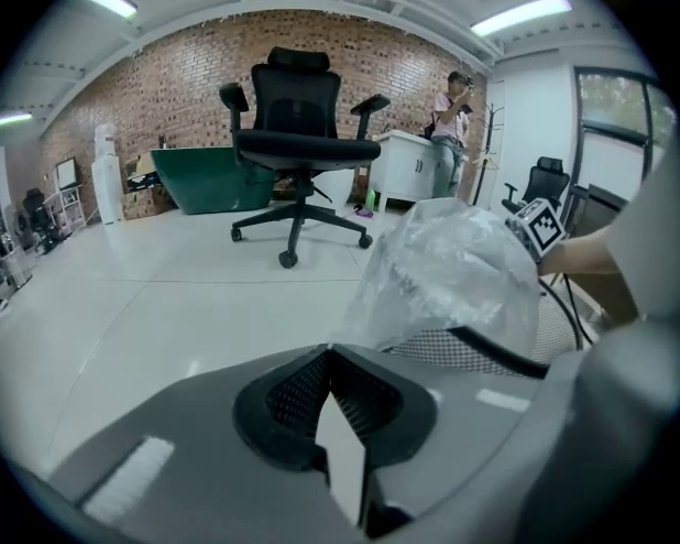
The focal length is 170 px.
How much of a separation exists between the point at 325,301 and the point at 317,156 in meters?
0.441

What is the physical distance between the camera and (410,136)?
1.217 m

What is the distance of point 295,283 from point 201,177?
1.285m

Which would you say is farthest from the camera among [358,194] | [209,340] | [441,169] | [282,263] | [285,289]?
[358,194]

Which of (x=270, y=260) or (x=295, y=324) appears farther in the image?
(x=270, y=260)

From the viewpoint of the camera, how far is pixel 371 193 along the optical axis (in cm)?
140.6

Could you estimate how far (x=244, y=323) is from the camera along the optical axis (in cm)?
36.2

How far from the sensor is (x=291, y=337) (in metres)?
0.351

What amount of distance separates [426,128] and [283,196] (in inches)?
69.60

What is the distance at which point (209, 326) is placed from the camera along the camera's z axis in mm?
331

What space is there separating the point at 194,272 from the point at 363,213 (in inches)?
50.83

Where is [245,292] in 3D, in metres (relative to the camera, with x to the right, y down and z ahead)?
(-0.280, 0.062, 0.452)

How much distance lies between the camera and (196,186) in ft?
3.211

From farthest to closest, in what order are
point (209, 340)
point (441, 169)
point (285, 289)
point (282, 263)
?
point (441, 169)
point (282, 263)
point (285, 289)
point (209, 340)

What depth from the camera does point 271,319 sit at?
1.264 ft

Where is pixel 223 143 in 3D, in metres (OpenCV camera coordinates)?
(-1.242, -1.390, 1.278)

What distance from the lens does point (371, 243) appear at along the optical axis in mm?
813

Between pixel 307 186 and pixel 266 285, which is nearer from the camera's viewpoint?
pixel 266 285

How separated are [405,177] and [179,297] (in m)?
1.889

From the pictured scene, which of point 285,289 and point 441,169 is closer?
point 285,289

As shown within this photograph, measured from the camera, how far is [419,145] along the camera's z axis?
1302 millimetres

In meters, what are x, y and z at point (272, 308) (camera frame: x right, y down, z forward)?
(-0.179, 0.099, 0.416)

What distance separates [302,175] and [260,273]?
1.424 ft
